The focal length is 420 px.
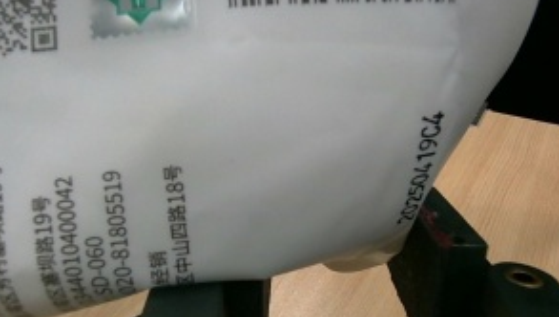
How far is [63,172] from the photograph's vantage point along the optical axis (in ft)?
0.180

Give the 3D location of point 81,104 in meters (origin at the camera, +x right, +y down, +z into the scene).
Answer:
(-0.026, -0.007, 0.056)

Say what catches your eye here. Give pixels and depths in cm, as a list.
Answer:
- bulging pouch (172,140): 5.6 cm

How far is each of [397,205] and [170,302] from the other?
0.038 metres

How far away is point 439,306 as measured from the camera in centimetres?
6.9

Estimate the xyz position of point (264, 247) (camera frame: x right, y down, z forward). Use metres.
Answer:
(-0.002, 0.013, 0.062)

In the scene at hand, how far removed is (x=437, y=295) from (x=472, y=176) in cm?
23.8

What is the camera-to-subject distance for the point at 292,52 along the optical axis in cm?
5.6

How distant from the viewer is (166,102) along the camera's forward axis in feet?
0.182

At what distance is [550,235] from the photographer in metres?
0.230

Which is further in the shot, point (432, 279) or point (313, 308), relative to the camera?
point (313, 308)

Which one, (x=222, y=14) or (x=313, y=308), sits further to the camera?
(x=313, y=308)

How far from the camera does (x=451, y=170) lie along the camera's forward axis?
0.288 metres

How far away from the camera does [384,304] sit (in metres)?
0.197

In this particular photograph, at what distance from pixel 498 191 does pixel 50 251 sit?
275 millimetres

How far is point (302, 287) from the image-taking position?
20.9 centimetres
